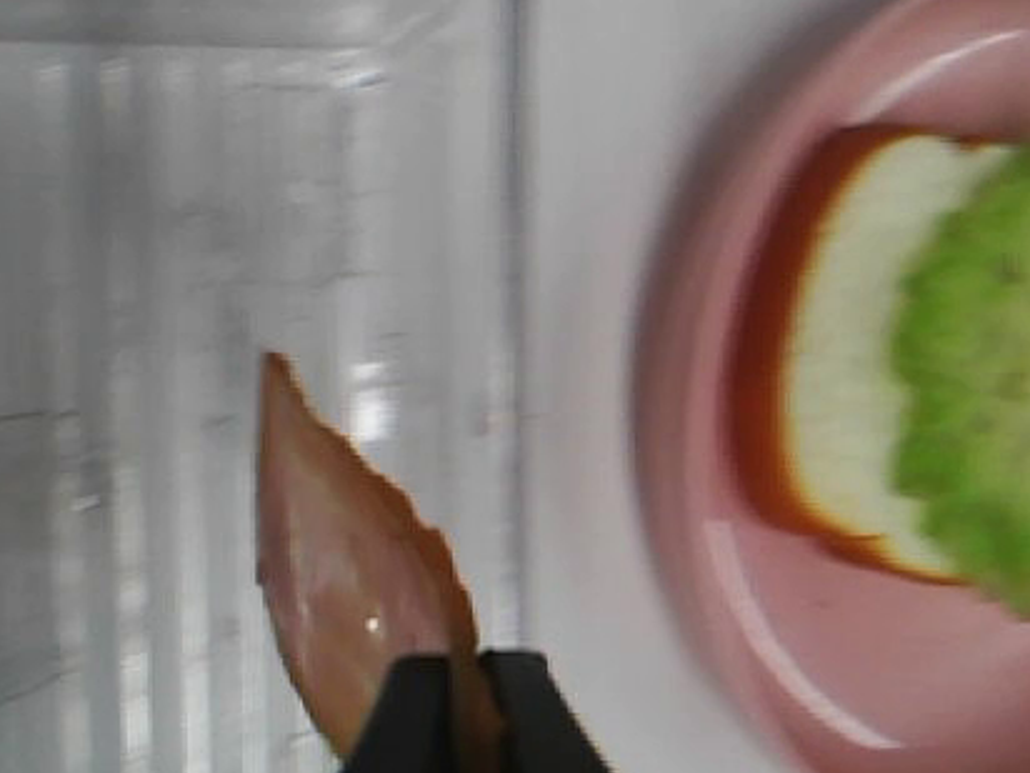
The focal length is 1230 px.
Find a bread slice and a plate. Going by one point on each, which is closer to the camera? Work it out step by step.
Bread slice: at (886, 183), depth ≈ 27.5 cm
Plate: at (973, 729), depth ≈ 32.1 cm
Compare the depths: 27.5 < 32.1
Closer to the camera: bread slice
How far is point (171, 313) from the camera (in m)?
0.236
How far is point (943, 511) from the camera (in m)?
0.285
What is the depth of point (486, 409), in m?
0.266
